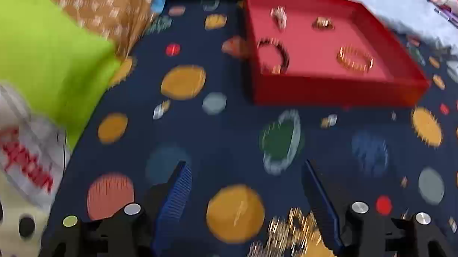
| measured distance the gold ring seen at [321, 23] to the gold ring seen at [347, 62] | 10.0 centimetres |
